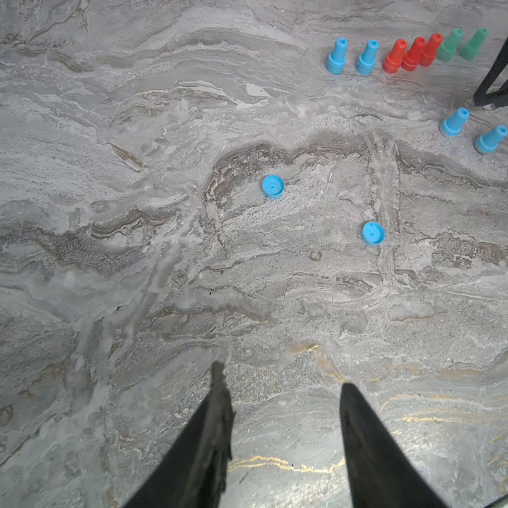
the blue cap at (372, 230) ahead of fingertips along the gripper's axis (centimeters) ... 24.2
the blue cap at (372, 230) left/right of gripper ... right
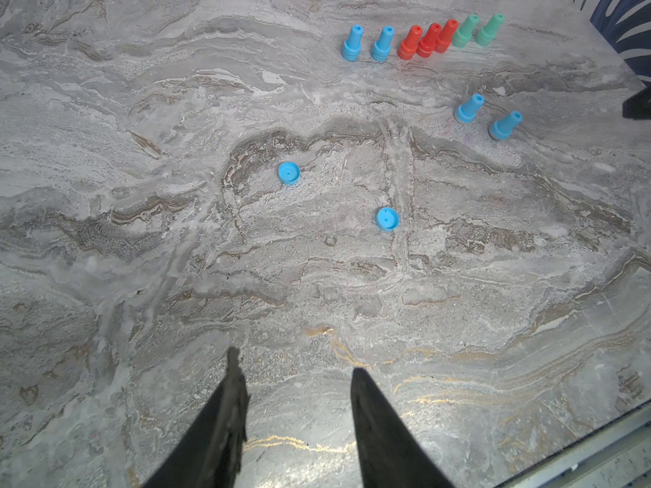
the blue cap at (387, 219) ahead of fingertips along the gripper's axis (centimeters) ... 23.4
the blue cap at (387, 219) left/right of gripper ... right
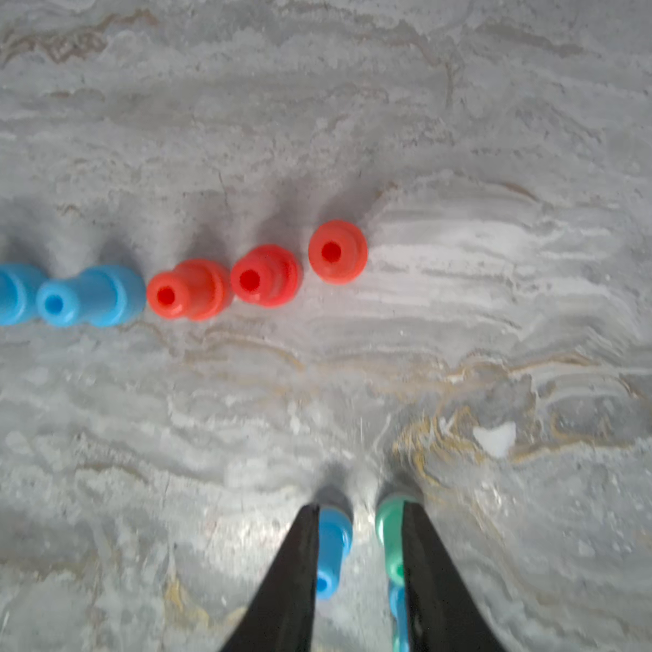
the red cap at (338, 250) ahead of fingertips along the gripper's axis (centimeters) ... 7.4
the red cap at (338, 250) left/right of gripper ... left
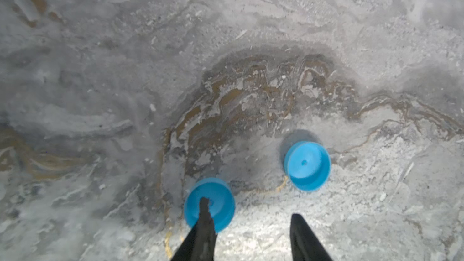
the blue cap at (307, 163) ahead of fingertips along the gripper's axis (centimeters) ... 3.4
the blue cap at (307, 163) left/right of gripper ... right
